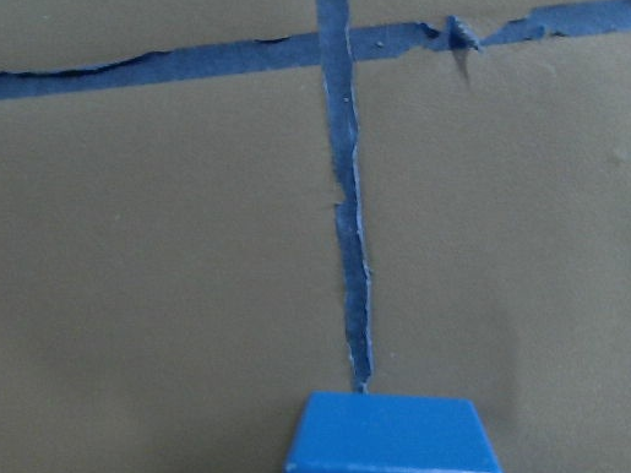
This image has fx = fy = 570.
Depth reading at the surface at <65, 425>? Measure in cm. Leave out the unit.
19.0

Please identify which of the surface at <322, 463> and the surface at <50, 201> is nearest the camera.
surface at <322, 463>

Tell me the distance between the camera and the surface at <335, 41>. Measure in cm. Leave out the unit.
17.1

What is the depth value of the surface at <27, 294>? Measure in cm. Leave out the unit.
18.9

distance from camera to the surface at <572, 341>? Measure in cm. Leave out the unit.
16.8

